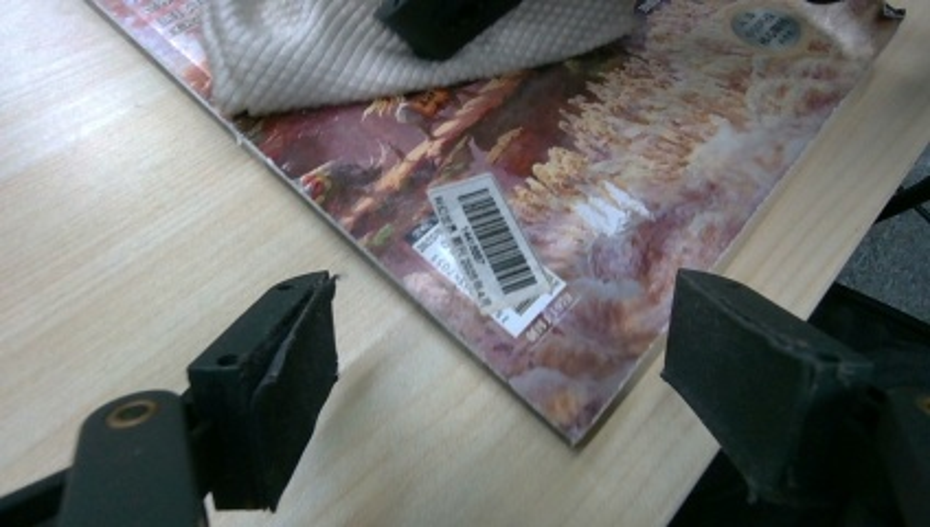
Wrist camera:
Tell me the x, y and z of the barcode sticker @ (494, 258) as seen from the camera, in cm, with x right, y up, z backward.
(0.8, 0.2, -12.2)

